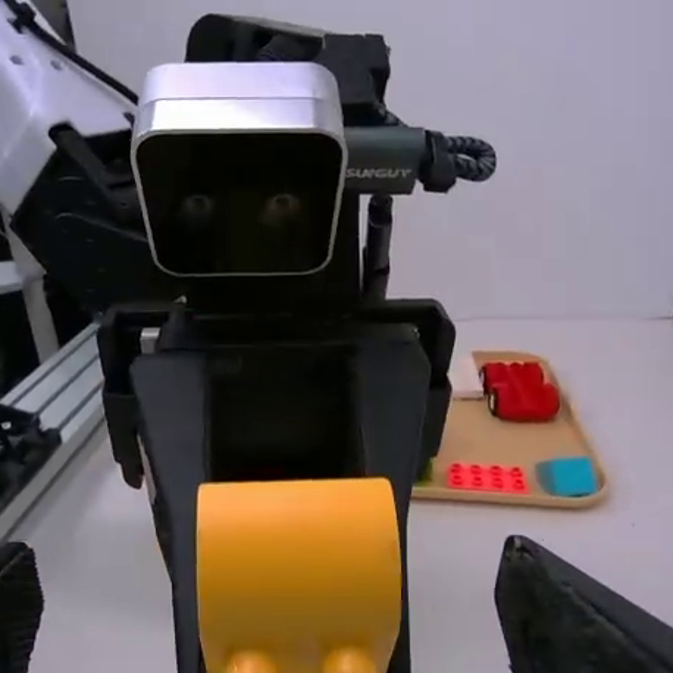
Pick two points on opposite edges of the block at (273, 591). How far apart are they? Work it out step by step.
Actual size ≈ 3.1 cm
Edge pixels: (197, 591), (400, 591)
Apparent size = 400 − 197 = 203 px
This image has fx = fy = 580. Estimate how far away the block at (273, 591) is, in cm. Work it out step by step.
Distance from the camera = focal length × actual size ÷ apparent size = 580 × 3.1 ÷ 203 = 8.9 cm
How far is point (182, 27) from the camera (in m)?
0.70
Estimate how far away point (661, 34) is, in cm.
61.9
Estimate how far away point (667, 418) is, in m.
0.56
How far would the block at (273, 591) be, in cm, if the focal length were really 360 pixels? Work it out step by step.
Distance from the camera = focal length × actual size ÷ apparent size = 360 × 3.1 ÷ 203 = 5.5 cm
